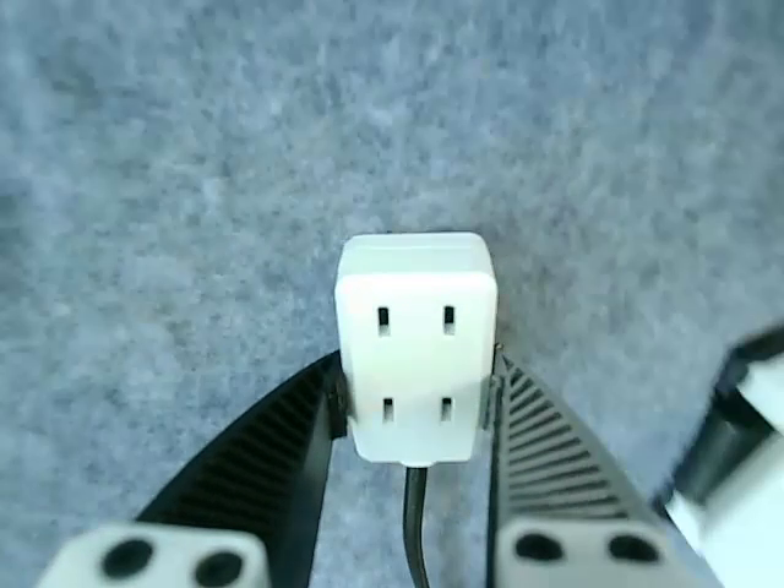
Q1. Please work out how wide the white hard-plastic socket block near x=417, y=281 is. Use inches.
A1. 1.2 inches

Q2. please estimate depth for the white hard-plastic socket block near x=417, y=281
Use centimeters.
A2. 10.3 centimeters

